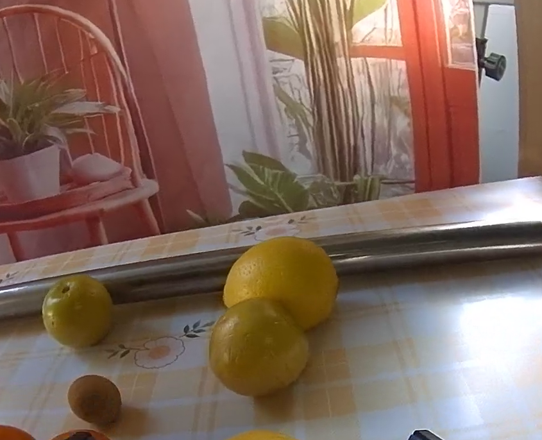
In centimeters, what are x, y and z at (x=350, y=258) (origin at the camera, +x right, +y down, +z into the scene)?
(5.1, 2.4, 30.6)

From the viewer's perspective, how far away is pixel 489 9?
77.7cm

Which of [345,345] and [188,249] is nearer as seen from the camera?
[345,345]

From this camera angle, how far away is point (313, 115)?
0.680 metres

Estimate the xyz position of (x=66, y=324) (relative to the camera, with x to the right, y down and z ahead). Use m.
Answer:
(-0.126, 0.060, 0.272)

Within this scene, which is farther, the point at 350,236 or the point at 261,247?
the point at 350,236

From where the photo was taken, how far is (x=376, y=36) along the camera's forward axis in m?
0.623

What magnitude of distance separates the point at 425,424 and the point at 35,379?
0.230 m

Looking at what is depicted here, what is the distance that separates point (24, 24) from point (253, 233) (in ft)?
1.756

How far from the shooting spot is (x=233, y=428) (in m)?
0.207

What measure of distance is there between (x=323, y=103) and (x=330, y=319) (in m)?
0.458

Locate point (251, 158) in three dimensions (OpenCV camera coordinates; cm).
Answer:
(-2.8, -9.4, 71.9)

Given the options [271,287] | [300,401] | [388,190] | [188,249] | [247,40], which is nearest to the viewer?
[300,401]

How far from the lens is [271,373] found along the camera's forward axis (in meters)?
0.207

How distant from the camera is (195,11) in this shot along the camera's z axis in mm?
630

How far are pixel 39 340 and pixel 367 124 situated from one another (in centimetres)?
52.5

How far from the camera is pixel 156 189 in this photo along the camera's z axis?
0.750m

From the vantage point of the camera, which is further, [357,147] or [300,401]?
[357,147]

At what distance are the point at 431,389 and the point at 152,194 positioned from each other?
24.30 inches

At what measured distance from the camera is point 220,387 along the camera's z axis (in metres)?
0.236

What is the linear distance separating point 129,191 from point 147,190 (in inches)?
1.17

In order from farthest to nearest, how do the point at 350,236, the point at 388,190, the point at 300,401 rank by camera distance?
the point at 388,190 > the point at 350,236 > the point at 300,401

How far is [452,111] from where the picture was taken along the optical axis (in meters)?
0.652
